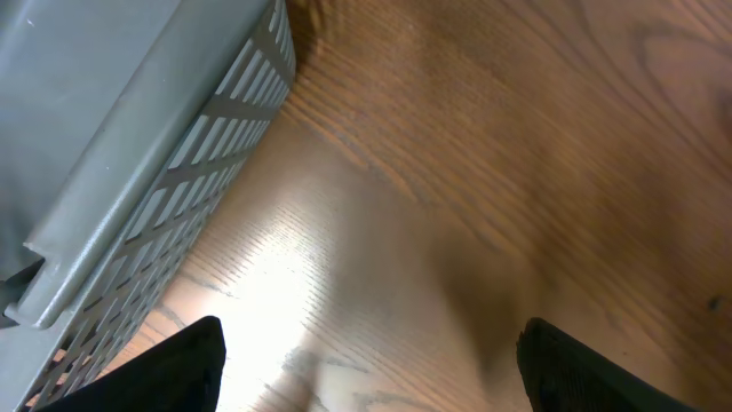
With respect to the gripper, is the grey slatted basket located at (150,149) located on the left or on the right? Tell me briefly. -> The answer is left.
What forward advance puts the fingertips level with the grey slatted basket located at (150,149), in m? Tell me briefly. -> About 0.037 meters, forward only.
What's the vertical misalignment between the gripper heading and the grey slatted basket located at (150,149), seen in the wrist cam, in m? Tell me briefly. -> Roughly 0.039 meters up.
